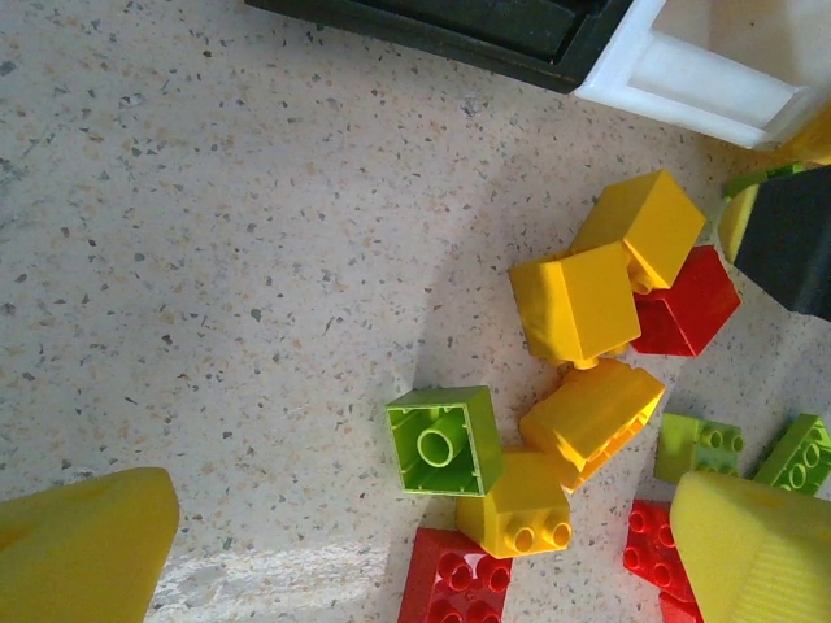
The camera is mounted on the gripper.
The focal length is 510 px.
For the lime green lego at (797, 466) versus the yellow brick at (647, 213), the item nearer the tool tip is the yellow brick.
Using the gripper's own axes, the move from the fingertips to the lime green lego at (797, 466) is 0.201 m right, 0.123 m down and 0.137 m forward.
